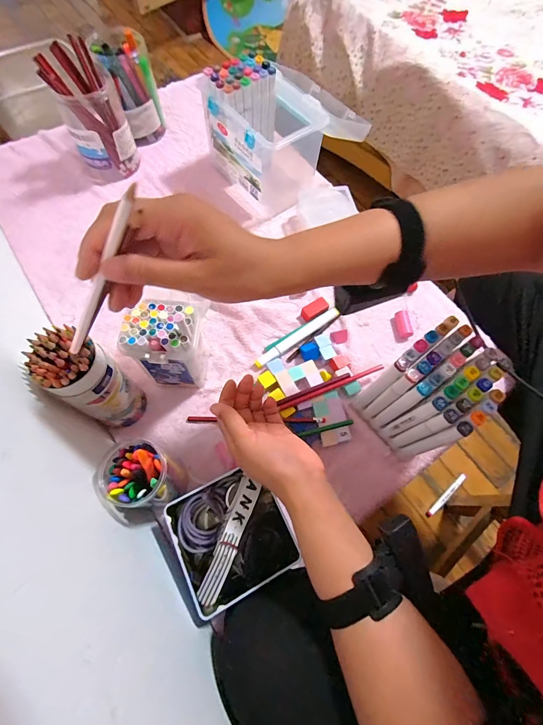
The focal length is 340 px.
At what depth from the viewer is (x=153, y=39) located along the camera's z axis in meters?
1.701

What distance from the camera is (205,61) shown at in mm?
1626

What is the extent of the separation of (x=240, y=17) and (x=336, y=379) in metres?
2.131

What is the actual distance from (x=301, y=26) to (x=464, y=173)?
0.750m

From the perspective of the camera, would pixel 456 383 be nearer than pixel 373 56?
Yes

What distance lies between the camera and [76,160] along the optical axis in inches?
24.68

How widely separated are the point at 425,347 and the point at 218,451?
0.910ft

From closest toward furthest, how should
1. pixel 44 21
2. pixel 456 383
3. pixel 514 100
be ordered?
pixel 456 383 → pixel 514 100 → pixel 44 21

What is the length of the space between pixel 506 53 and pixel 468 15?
20.7 cm

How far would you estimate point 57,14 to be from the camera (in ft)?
5.019

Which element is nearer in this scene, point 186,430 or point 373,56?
point 186,430

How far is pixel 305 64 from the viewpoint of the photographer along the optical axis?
1.122m

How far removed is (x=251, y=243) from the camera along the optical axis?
0.236 m

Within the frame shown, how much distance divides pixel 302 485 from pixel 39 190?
0.682 metres

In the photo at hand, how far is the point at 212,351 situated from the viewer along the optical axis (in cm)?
50.4

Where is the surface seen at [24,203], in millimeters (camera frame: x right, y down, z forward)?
(-437, -281, 592)

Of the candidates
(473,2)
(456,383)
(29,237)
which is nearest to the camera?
(456,383)

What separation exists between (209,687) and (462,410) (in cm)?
34.3

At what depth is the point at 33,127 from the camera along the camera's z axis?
1.467m

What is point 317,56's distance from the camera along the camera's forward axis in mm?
1099

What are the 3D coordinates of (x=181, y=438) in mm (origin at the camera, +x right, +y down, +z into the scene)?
(-121, 102, 448)

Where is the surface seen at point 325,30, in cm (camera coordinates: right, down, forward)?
(17.2, -104.7, 106.0)

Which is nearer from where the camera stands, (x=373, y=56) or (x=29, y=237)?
(x=29, y=237)
